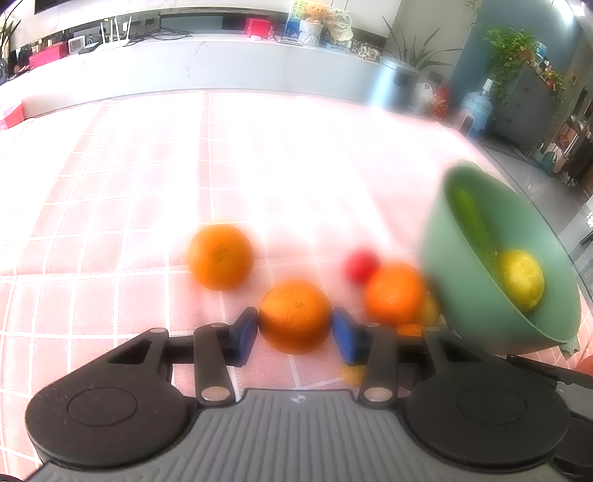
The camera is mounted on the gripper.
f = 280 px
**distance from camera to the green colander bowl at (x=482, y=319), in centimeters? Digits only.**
15.6

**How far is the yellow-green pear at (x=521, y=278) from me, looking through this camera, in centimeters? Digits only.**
19.6

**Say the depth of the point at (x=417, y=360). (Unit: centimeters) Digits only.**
8.8

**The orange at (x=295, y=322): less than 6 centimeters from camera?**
no

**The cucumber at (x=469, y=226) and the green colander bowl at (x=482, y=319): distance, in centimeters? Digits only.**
9.3

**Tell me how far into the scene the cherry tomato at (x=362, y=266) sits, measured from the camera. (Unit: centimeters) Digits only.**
20.5

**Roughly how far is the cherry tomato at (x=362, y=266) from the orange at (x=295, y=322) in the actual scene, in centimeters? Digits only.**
8.8

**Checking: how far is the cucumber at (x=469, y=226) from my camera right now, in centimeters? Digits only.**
21.4

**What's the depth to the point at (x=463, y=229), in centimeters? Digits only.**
21.8

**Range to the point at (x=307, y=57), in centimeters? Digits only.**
132.5

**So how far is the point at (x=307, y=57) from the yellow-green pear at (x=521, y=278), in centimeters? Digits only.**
160.3

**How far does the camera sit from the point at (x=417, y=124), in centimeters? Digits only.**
50.4

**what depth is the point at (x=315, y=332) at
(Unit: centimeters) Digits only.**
13.8

